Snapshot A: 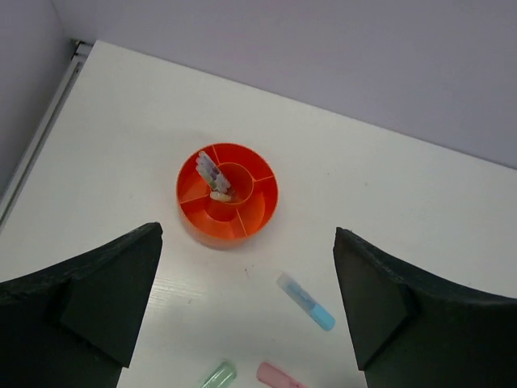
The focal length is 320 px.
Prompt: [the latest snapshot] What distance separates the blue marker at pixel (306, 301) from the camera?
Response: It's 51.8 cm away.

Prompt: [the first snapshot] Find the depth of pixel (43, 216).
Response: About 47.7 cm from the camera.

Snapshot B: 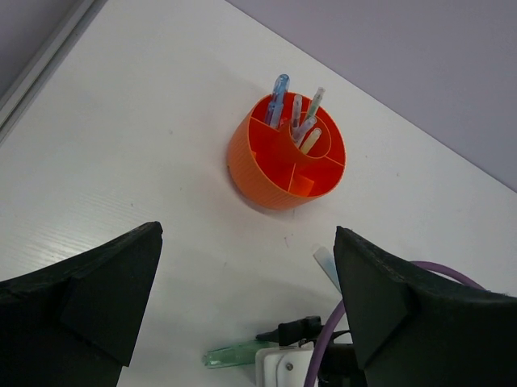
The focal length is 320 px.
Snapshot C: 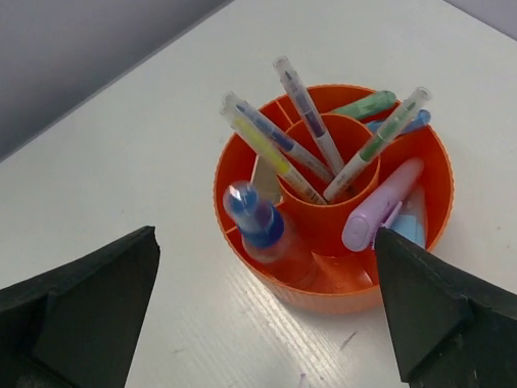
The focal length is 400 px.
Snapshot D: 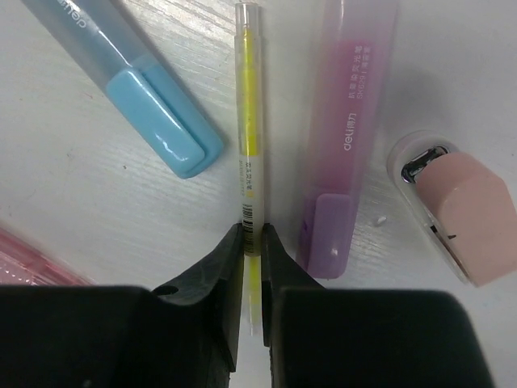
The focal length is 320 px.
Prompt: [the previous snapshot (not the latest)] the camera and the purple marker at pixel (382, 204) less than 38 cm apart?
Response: yes

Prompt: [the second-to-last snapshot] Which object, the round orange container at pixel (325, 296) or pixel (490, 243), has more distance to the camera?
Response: Looks like pixel (490, 243).

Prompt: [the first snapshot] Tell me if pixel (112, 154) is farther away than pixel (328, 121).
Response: no

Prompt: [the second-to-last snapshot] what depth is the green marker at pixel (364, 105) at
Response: It's about 25.2 cm away.

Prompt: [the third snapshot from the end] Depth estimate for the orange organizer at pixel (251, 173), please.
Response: Its depth is about 39.3 cm.

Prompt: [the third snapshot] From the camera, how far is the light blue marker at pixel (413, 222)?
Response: Its depth is about 21.9 cm.

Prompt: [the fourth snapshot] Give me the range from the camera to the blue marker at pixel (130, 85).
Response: Maybe 10.9 cm.

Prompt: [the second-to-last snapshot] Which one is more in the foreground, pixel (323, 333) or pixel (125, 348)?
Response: Pixel (125, 348), by the look of it.

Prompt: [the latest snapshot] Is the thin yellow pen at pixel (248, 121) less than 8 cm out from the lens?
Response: no

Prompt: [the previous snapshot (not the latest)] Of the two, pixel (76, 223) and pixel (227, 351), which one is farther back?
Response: It would be pixel (76, 223).

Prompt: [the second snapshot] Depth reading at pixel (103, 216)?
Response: Roughly 37.3 cm.

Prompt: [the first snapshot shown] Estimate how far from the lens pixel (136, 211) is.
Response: 51.2 cm.

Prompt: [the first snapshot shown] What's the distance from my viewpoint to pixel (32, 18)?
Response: Maybe 49.2 cm.

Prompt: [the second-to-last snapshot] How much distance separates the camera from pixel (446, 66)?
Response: Somewhere near 37.9 cm.

